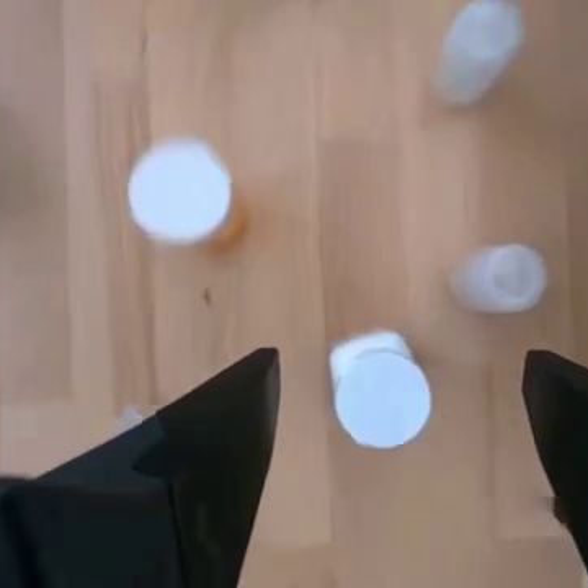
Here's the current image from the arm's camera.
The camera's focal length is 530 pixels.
Is my end effector aligned on the white bottle near (484, 41) inside 4 centimetres? (yes/no) no
